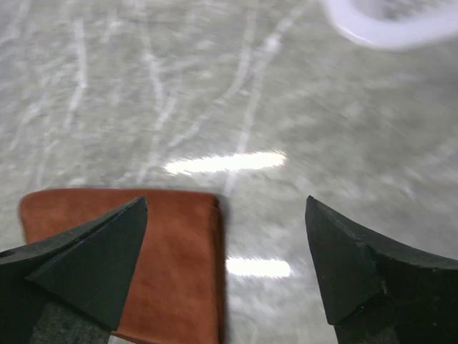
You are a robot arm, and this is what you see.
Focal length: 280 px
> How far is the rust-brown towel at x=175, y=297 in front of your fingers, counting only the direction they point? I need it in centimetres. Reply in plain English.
Roughly 0.7cm.
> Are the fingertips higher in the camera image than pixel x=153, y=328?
Yes.
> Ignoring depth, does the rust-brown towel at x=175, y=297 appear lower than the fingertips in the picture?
Yes.
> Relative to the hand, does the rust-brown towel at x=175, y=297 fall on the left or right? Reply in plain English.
left
